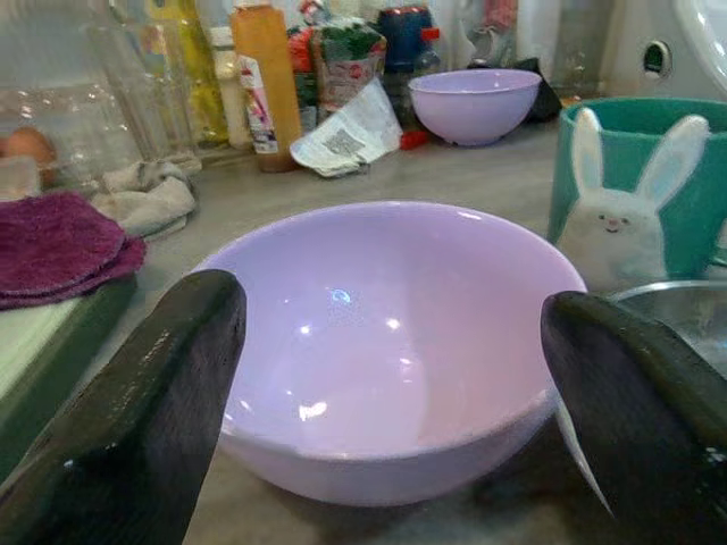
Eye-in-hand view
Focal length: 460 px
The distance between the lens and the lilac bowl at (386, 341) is 8.5 in.
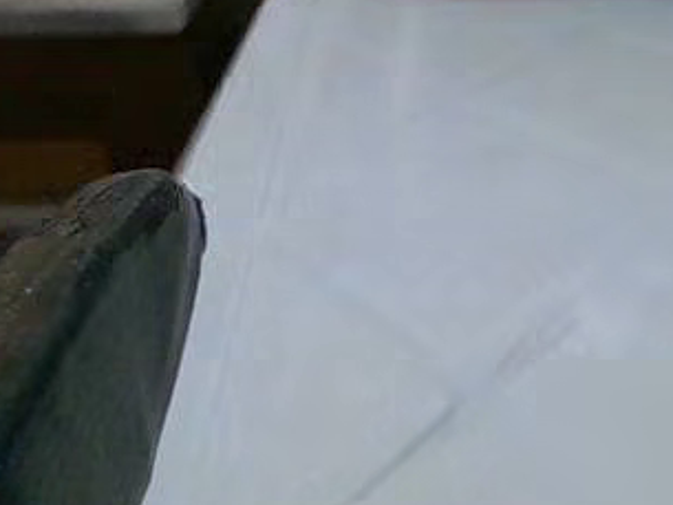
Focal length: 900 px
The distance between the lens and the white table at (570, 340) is 9.7 in.
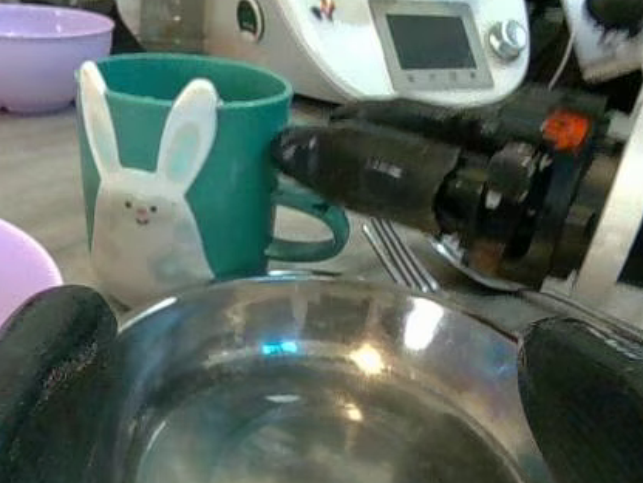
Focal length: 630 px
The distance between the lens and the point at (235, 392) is 8.2 in.
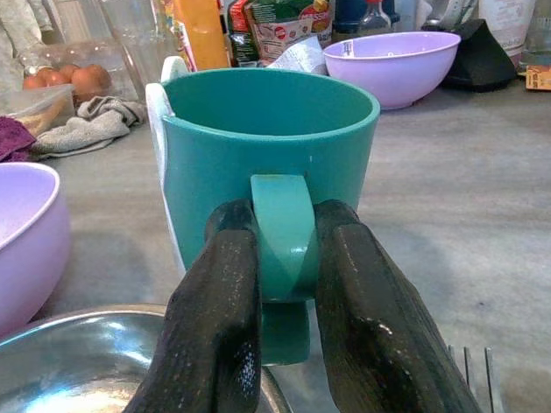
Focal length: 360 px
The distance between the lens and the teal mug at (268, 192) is 3.7 in.
